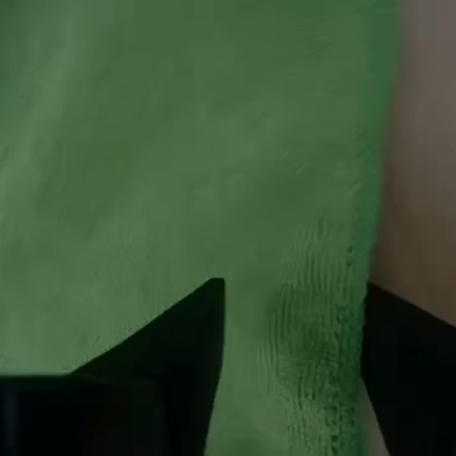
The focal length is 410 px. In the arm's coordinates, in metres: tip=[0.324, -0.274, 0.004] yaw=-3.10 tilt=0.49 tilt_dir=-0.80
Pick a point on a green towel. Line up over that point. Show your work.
Green towel: pixel (115, 150)
Going straight down, the gripper lands at: (303, 298)
Error right in the image ≈ -0.066 m
Error up in the image ≈ 0.048 m
Image right, in the arm's axes = (cos(yaw), sin(yaw)) = (cos(-3.10), sin(-3.10)) = (-0.999, -0.042)
Image up, in the arm's axes = (-sin(yaw), cos(yaw)) = (0.042, -0.999)
Move = error right × image right + error up × image up = -0.066 × (-0.999, -0.042) + 0.048 × (0.042, -0.999) = (0.068, -0.045) m
Goal = tip + move = (0.324, -0.274) + (0.068, -0.045) = (0.392, -0.319) m
Distance to move = √(0.068² + (-0.045)²) = 0.082 m
Lined up already (within 0.02 m)? 0.082 ≥ 0.02, so no
